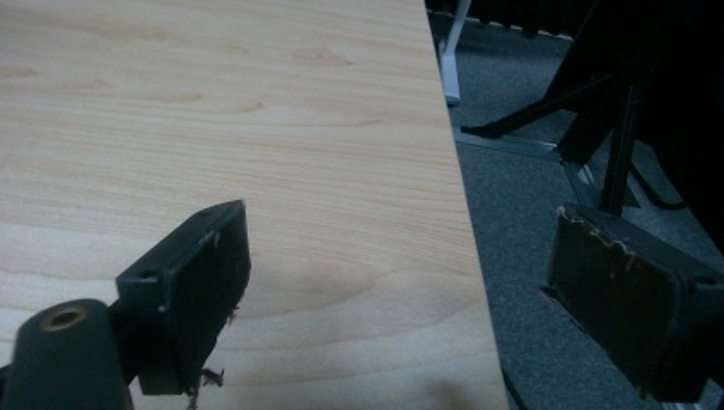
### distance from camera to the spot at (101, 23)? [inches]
9.4 in

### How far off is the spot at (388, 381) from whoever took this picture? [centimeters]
11.7 cm

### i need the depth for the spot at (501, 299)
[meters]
0.881 m

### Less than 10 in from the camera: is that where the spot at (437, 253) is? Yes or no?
yes

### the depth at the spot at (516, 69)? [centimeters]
148.8 cm

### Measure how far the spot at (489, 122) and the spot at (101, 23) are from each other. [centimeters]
113.5 cm

